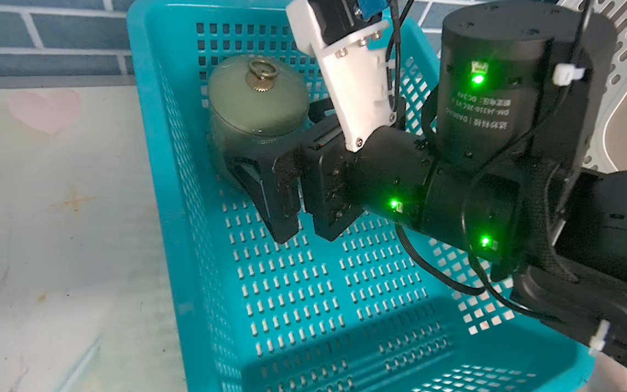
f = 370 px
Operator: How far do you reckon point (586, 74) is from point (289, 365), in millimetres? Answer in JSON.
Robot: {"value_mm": 271}
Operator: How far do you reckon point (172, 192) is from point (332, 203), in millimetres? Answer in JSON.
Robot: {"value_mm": 97}
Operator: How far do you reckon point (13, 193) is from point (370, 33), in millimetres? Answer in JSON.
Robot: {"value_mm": 306}
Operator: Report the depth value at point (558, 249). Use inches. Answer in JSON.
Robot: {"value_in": 6.0}
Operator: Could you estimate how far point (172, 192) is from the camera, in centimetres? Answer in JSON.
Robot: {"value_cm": 23.1}
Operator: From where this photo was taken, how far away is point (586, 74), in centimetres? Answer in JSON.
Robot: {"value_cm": 11.4}
